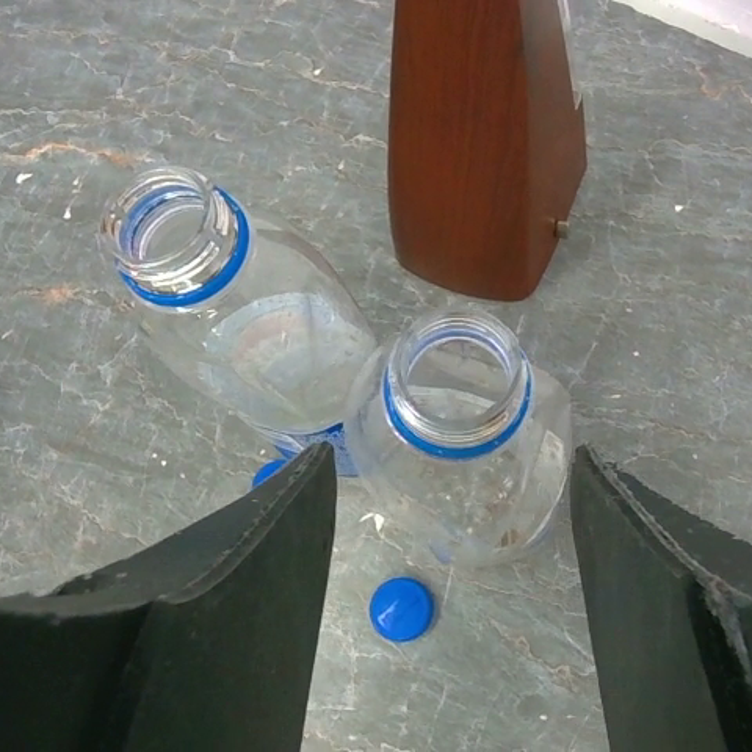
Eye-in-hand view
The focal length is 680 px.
Does `assert z(the labelled bottle near (254, 321)) <= z(the blue cap near (401, 599))` pass, with z the distance along the camera's optical axis?
Answer:
yes
To carry the blue cap near (401, 599) over to the labelled bottle near (254, 321), should the arm head toward the left side of the frame?
Answer:
yes
From the viewpoint of someone standing in front of the camera but facing toward the lens, on which side, right or left, does the labelled bottle near (254, 321) sit relative to the blue cap near (401, 599)?
Answer:
right
